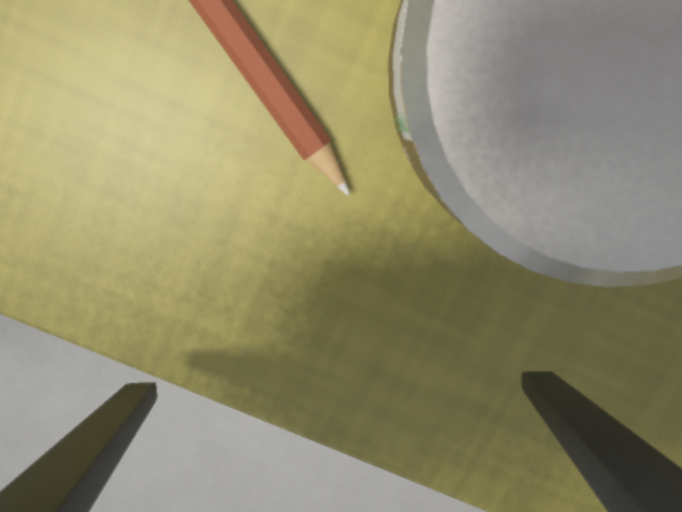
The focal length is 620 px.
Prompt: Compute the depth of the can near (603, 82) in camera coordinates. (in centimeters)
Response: 11 cm

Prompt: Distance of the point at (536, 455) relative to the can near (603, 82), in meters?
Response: 0.10 m

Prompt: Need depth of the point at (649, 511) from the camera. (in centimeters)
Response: 8 cm

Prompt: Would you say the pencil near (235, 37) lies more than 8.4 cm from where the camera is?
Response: Yes

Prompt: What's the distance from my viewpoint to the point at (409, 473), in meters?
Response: 0.16 m

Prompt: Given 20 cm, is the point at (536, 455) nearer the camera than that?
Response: Yes

